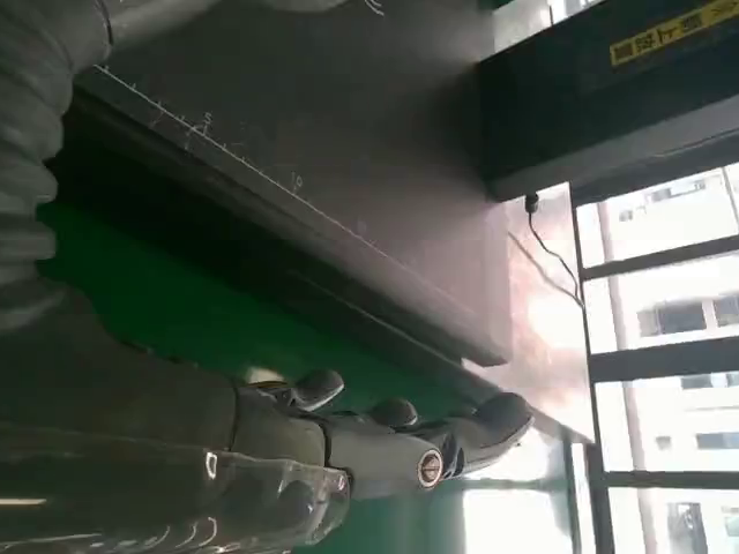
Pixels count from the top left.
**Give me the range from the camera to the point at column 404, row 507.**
34.1 centimeters

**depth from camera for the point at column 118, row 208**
21.2 centimeters

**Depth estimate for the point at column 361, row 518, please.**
30.6 centimeters

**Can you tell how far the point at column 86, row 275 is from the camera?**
21.0 centimeters

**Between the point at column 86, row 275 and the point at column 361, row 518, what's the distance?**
21.0 centimeters

